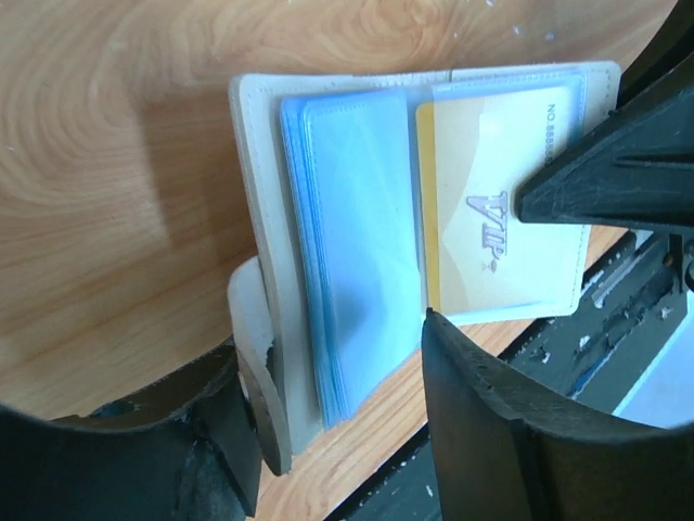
Prompt: How far does the spot at pixel (x=143, y=333) lie from the point of view of this shot?
Response: 5.3 inches

Prompt: Work out how far the spot at pixel (x=54, y=126) is from the camera's viewpoint.
Response: 4.5 inches

Prompt: How far is the spot at pixel (x=54, y=126) away from the spot at pixel (x=143, y=333)?
Response: 2.3 inches

